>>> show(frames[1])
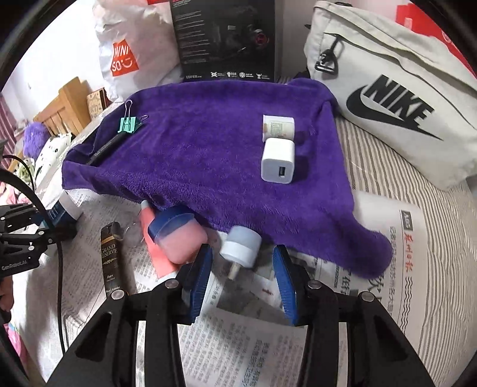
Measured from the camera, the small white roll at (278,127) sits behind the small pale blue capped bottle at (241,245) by 5.6 cm.
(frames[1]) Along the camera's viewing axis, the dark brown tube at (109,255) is 11.8 cm out.
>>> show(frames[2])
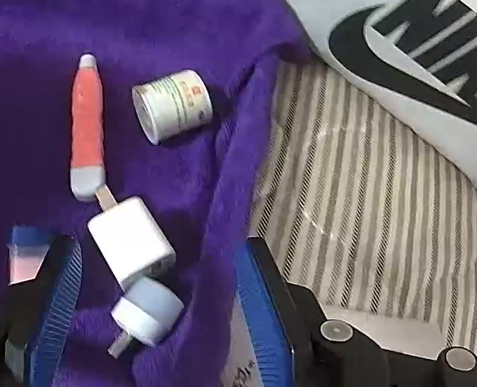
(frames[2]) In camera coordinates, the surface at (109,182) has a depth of 20.3 cm.
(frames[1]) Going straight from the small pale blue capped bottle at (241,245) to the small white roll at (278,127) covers 12.0 cm.
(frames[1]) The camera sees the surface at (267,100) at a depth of 22.8 cm.
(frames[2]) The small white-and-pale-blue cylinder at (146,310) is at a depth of 16.1 cm.
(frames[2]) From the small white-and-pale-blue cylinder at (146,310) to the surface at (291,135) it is 12.5 cm.
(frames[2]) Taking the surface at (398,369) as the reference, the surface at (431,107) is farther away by 12.8 cm.
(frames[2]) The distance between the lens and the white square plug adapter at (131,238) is 16.8 cm.
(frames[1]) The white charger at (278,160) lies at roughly 13.7 cm from the camera.
